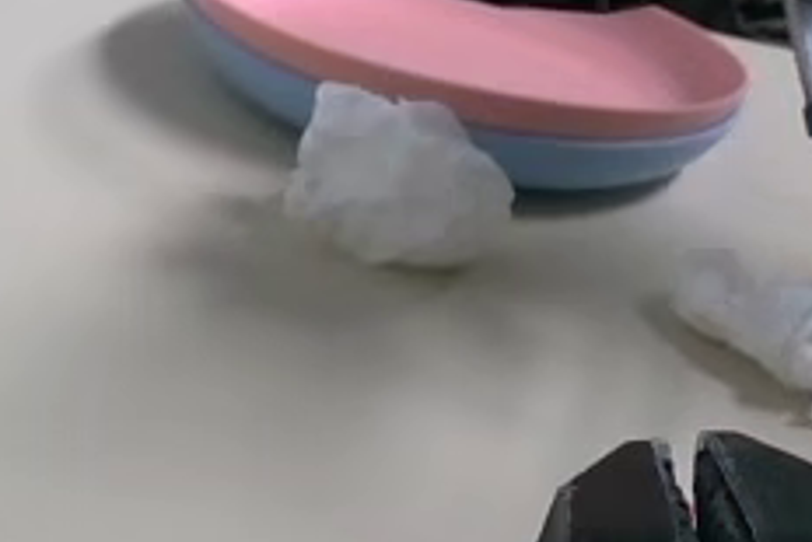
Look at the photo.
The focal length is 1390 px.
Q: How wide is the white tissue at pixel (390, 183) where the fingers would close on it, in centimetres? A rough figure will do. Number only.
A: 6
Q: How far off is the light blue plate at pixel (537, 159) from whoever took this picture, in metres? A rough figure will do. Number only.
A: 0.41
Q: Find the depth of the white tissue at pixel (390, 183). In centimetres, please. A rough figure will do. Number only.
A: 36
